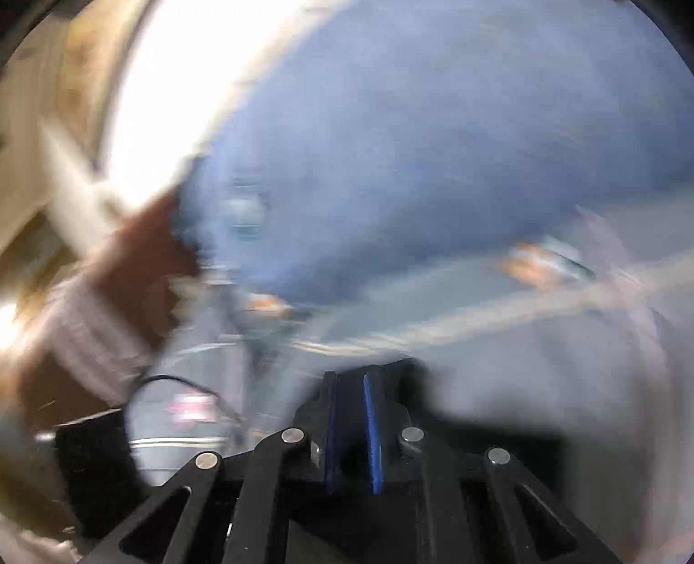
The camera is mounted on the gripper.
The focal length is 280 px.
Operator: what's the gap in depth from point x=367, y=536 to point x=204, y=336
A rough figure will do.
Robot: 43 cm.
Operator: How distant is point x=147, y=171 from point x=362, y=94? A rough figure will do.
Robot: 84 cm.
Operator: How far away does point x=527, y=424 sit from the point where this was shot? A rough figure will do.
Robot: 14 cm.
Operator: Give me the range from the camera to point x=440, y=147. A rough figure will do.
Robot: 31 cm.
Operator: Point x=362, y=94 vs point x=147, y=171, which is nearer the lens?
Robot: Point x=362, y=94.
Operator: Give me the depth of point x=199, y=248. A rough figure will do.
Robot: 75 cm.
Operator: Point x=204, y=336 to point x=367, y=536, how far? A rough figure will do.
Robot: 54 cm.
